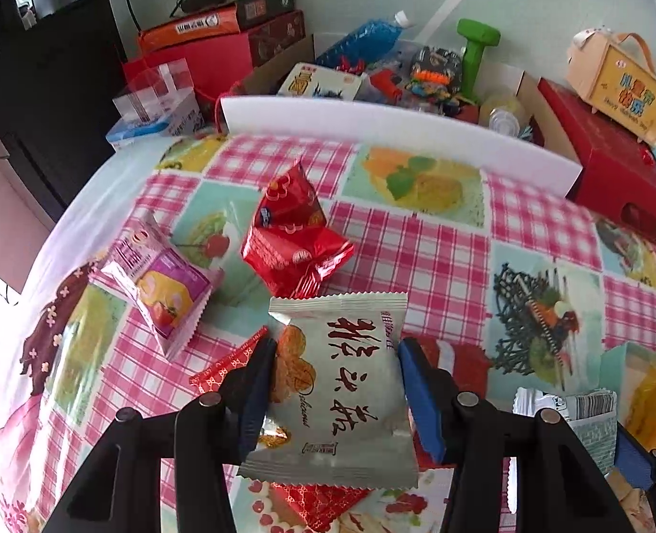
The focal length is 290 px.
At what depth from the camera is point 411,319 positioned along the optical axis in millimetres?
178

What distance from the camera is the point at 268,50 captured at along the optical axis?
36.3 cm

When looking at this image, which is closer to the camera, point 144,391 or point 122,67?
point 144,391

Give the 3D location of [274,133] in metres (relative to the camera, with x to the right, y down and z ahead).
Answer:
(-0.061, -0.149, 0.302)

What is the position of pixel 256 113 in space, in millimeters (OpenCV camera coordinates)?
(-81, -171, 291)

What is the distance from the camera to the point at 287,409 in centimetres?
9.7

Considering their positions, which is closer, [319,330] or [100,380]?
[319,330]

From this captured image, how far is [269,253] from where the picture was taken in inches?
5.94

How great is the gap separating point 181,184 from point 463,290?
0.836ft

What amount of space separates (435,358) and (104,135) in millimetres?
641

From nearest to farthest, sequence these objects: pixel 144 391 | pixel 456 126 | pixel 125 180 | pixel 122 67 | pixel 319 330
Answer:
pixel 319 330
pixel 144 391
pixel 456 126
pixel 125 180
pixel 122 67

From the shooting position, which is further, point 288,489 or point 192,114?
point 192,114

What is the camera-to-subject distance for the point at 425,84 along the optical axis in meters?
0.362

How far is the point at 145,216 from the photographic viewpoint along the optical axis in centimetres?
19.5

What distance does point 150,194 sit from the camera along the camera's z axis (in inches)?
9.58

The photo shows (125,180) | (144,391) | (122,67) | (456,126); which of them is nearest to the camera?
(144,391)

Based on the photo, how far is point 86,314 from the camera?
188mm

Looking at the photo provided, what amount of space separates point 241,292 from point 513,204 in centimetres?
23.1

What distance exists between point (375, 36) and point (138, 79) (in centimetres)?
40.3

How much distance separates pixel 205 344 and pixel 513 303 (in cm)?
21.4

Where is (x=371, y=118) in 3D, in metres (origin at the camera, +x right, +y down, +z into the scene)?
(0.041, -0.144, 0.258)

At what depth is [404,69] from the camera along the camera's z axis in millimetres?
380

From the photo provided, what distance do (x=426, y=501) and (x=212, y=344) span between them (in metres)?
0.164
